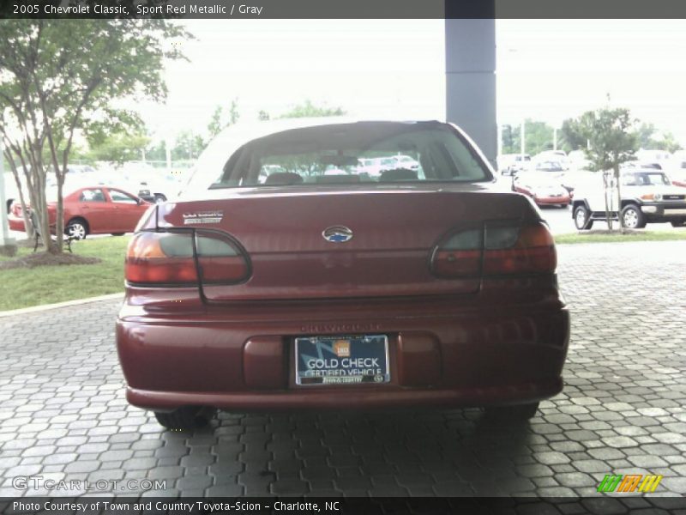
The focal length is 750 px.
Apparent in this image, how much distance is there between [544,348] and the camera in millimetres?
2959

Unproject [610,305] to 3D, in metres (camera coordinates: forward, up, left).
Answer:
(7.16, -0.46, -2.57)

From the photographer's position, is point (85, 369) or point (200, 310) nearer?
point (200, 310)

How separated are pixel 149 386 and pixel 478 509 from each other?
53.8 inches

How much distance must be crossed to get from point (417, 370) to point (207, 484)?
1.03 meters

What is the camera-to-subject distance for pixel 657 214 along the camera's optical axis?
17.4 m

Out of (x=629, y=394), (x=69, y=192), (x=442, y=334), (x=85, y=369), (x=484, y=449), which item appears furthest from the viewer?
(x=69, y=192)

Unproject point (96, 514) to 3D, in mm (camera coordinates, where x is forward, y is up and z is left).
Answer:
(2830, -974, 935)

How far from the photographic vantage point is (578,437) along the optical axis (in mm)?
3596

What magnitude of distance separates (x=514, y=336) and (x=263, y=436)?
1.48 meters

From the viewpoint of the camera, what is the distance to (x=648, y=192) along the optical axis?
685 inches

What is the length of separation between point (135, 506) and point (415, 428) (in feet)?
4.87

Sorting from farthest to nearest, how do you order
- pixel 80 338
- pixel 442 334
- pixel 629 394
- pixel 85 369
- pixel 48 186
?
pixel 48 186 > pixel 80 338 > pixel 85 369 > pixel 629 394 > pixel 442 334

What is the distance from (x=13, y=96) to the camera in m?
12.1

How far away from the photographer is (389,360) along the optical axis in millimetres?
2852

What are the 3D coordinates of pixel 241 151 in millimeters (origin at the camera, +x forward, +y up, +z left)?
(4199, 596, 572)

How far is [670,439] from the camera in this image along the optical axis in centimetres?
352

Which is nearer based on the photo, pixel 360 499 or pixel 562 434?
pixel 360 499

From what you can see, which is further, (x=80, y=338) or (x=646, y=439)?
(x=80, y=338)

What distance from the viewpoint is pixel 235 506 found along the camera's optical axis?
9.46ft

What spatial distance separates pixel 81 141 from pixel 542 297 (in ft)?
45.2

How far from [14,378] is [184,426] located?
1.80 metres

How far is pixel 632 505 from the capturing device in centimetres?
281
